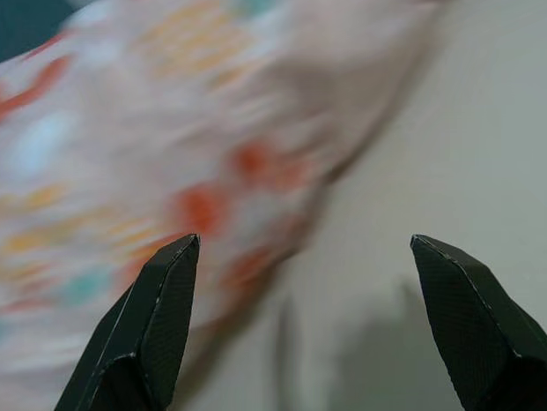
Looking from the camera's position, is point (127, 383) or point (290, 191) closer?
point (127, 383)

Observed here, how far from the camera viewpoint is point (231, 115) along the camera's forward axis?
181 millimetres

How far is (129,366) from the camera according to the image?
0.07 metres

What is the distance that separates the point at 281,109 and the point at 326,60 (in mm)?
39

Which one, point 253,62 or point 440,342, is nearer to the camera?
point 440,342

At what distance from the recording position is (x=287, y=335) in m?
0.21

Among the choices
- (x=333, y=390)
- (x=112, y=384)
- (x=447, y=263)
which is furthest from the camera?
(x=333, y=390)

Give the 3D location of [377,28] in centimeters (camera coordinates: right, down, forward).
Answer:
(6.3, -10.8, 21.0)

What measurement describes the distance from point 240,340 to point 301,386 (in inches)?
2.05

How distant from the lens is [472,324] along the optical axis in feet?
0.25

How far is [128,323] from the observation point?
70 millimetres

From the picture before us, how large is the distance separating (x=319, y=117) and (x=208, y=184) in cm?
8.2

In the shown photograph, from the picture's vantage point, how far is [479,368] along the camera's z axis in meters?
0.07

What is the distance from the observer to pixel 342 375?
175 millimetres

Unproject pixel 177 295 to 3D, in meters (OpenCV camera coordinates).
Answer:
(-0.024, 0.022, 0.086)

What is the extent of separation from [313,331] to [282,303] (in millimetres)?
28

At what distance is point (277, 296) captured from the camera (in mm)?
224

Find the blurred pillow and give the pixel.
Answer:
(152, 152)
